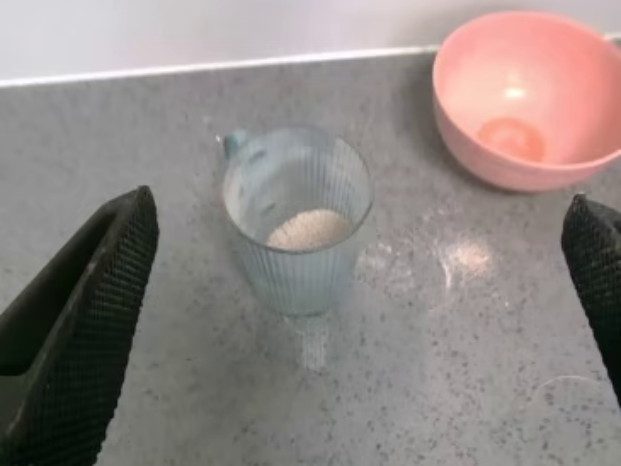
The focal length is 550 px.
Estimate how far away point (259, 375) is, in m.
0.354
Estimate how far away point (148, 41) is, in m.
0.465
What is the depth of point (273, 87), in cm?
47.8
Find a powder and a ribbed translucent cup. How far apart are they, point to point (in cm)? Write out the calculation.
Powder: at (319, 227), depth ≈ 38.3 cm
Ribbed translucent cup: at (296, 172), depth ≈ 35.0 cm
Offset in the image plane ≈ 3.7 cm
Depth offset = 38.3 - 35.0 = 3.3 cm
Distance = √(offset in the image plane² + depth offset²) = √(3.7² + 3.3²) = 5.0 cm
